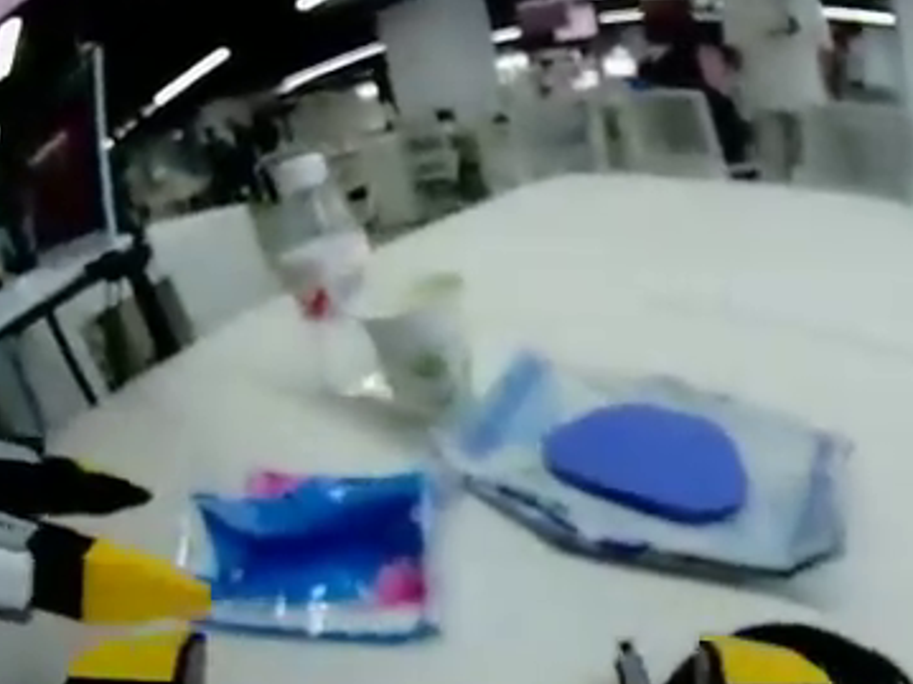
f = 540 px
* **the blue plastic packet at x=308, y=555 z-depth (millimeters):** 251
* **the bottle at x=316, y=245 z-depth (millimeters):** 344
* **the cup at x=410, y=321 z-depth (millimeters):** 303
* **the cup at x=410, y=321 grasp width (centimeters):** 5
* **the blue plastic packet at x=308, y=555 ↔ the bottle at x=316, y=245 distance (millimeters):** 204
